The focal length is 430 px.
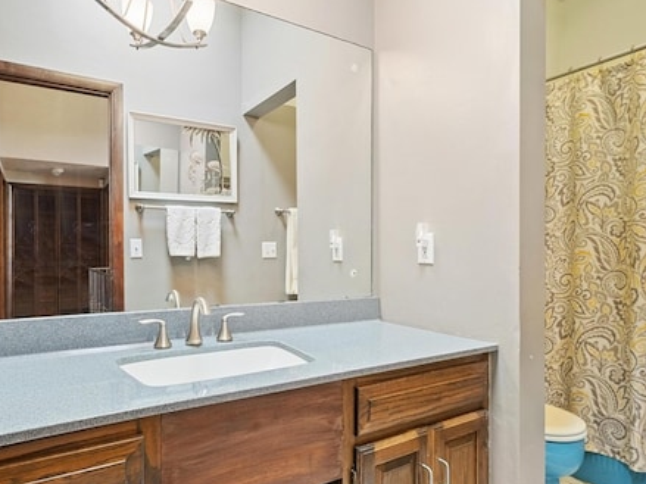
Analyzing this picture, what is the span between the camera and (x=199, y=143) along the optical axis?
1.57 metres

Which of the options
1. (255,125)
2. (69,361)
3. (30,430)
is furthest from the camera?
(255,125)

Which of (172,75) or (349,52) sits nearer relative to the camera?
(172,75)

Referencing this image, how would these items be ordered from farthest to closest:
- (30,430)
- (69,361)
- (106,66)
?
(106,66), (69,361), (30,430)

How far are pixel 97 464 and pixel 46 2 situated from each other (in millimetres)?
1306

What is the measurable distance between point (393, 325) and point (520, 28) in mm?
1075

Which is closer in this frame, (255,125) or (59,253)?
(59,253)

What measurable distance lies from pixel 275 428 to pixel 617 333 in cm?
194

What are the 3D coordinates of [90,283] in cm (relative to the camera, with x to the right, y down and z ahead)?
(-74, 13, 129)

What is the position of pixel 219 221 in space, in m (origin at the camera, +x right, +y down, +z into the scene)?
(-0.40, -0.08, 1.62)

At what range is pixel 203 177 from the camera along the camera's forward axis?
5.20ft

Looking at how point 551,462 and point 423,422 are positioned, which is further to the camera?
point 551,462

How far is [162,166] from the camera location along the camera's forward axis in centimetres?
148

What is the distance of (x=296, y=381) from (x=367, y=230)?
1.01 metres

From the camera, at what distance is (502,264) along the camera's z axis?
139cm

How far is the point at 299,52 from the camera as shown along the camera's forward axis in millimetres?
1755

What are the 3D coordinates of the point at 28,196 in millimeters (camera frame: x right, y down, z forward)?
(-899, -139, 1236)

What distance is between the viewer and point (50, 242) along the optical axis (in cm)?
125

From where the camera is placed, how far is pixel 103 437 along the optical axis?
0.73 meters

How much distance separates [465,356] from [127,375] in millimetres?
956

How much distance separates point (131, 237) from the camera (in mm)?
1410

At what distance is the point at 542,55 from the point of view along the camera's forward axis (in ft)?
4.59

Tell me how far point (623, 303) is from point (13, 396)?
2434mm
